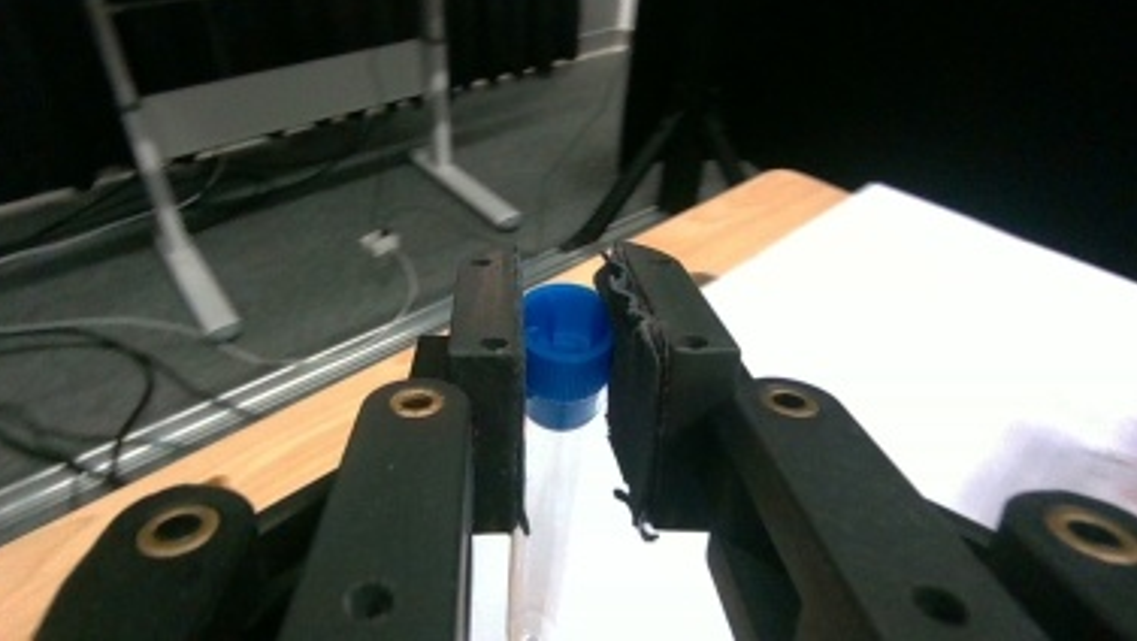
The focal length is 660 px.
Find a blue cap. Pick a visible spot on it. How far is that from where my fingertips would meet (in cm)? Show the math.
Where the fingertips would meet: pixel (557, 322), depth ≈ 11.4 cm
Blue cap: pixel (566, 315), depth ≈ 9.8 cm
Ahead = object depth - fingertip depth = 9.8 - 11.4 = -1.6 cm
Right of the fingertips ≈ 0.0 cm
Down from the fingertips ≈ -0.2 cm
Straight-line distance = sqrt(ahead^2 + right^2 + down^2) = sqrt((-1.6)^2 + 0.0^2 + (-0.2)^2) = 1.6 cm
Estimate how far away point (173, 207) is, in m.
1.507
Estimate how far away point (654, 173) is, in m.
1.857
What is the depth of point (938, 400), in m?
0.406
